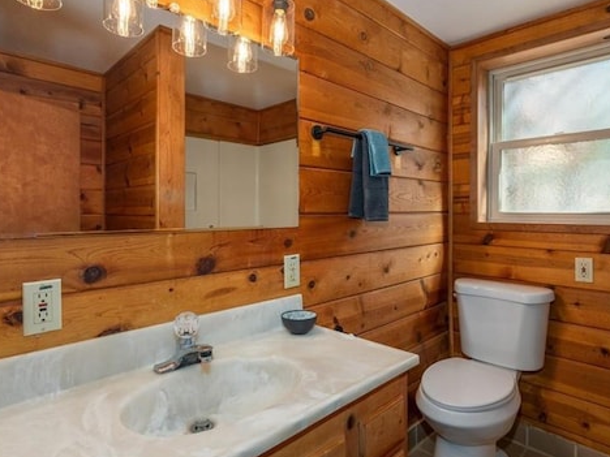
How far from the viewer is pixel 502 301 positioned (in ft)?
6.01

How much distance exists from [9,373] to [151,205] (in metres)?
0.50

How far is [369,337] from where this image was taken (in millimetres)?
1735

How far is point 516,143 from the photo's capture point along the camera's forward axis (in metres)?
2.11

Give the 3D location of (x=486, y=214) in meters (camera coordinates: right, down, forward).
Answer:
(1.07, -0.08, 2.20)

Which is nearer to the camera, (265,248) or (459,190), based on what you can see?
(265,248)

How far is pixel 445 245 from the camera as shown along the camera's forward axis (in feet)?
7.43

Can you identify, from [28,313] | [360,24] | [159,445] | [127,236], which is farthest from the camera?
[360,24]

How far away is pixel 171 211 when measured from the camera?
1.11m

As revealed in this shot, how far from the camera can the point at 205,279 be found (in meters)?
1.18

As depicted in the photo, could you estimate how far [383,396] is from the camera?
3.26 feet

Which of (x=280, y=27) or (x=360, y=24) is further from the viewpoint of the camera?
(x=360, y=24)

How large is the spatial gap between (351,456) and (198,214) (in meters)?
0.78

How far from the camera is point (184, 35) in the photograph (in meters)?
1.14

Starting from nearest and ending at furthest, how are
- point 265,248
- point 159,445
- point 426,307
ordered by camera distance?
point 159,445 < point 265,248 < point 426,307

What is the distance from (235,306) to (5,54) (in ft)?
2.85

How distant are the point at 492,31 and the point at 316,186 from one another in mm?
1457

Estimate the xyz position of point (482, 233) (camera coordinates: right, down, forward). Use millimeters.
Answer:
(1023, 31, 2137)

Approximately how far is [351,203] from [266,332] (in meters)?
0.63

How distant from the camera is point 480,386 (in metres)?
1.59

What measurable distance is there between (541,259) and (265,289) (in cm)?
149

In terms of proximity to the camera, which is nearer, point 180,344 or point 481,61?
point 180,344

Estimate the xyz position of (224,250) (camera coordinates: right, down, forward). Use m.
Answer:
(-0.26, 0.07, 1.23)
